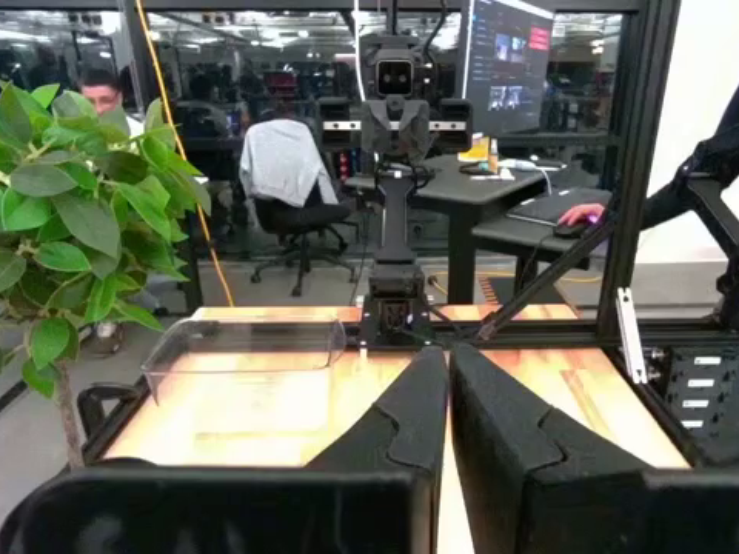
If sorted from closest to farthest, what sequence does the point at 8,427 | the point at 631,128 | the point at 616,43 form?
the point at 631,128
the point at 8,427
the point at 616,43

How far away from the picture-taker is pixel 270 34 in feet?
11.132

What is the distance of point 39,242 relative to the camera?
0.287m

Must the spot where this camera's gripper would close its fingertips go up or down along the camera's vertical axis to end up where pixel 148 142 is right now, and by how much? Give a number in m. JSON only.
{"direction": "up", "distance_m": 0.109}

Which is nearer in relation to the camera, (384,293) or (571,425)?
(571,425)

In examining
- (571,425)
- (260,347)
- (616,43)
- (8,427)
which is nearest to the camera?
(571,425)

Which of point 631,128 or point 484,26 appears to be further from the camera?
point 484,26

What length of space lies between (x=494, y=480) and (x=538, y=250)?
3.891ft

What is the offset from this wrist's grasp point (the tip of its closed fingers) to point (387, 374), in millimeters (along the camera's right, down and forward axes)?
(11, 132, 668)

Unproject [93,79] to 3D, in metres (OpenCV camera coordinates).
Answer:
(-1.656, -1.188, 3.102)

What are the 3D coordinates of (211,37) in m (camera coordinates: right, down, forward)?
(-1.047, -1.596, 3.399)

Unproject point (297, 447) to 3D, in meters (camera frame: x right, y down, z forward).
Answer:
(-0.089, 0.214, 0.630)

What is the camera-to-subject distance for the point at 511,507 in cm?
6.2

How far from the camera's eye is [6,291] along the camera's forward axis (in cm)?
29.8

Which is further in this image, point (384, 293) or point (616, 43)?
point (616, 43)

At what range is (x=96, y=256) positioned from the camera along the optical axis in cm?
30.0

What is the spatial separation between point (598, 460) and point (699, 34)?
3.770m

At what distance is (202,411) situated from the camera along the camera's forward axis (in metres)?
0.706

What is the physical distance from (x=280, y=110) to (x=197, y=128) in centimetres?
59.5

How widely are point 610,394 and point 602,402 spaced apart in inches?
1.12

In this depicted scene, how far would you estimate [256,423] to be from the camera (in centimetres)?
67.5

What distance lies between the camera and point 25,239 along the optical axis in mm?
285

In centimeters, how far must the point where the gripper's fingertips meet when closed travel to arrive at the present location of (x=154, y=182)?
28.0

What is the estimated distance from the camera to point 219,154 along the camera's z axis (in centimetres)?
353.3

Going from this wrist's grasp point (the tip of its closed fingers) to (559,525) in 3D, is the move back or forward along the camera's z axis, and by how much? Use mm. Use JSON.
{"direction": "back", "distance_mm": 60}

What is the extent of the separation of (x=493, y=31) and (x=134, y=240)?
119.8cm

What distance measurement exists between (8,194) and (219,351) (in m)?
0.631
